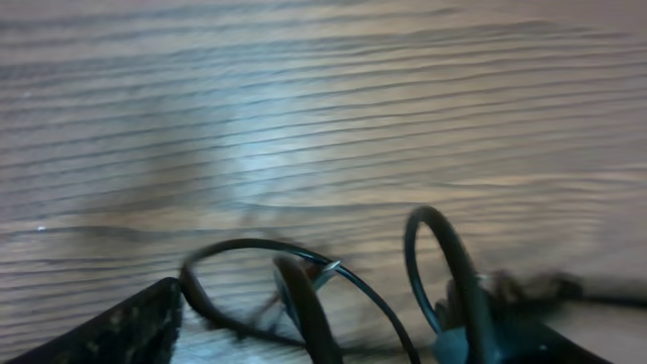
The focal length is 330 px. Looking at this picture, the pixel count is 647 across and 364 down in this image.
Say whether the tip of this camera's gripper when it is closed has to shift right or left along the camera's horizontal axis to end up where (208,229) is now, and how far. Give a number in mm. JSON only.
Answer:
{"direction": "left", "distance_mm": 60}

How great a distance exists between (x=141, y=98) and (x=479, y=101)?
21.5 cm

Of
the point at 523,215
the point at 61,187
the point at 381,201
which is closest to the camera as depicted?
the point at 61,187

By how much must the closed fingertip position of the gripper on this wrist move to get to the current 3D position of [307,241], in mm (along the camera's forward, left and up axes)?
(98, 9, -1)

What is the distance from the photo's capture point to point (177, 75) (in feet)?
0.54

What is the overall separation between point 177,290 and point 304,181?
10.7cm

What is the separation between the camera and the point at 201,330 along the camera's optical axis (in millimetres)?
174

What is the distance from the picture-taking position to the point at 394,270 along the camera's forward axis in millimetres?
216

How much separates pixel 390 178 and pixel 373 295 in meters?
0.08

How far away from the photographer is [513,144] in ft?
0.81

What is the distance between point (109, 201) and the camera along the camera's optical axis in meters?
0.16

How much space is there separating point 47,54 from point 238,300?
0.15 meters

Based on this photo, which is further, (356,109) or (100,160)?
(356,109)

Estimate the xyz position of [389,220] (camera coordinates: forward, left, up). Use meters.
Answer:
(0.212, -0.042, -0.025)

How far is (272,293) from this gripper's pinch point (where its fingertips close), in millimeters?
100

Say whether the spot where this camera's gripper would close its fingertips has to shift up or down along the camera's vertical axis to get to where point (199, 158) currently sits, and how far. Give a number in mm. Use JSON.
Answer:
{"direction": "up", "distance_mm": 46}

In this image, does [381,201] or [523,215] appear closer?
[381,201]

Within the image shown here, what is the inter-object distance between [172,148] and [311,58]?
91 mm

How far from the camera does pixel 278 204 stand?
0.19 m

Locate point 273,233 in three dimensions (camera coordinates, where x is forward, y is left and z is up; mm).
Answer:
(186, 29, -28)

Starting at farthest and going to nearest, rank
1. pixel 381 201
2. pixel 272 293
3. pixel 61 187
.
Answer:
1. pixel 381 201
2. pixel 272 293
3. pixel 61 187

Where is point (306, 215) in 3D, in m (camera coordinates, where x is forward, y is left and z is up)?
(0.192, 0.010, -0.019)

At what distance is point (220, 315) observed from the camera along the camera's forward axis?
0.18m

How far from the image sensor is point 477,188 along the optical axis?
0.781ft

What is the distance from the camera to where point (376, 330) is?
0.21 m

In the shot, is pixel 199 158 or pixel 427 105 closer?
pixel 199 158

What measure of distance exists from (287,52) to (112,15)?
0.279ft
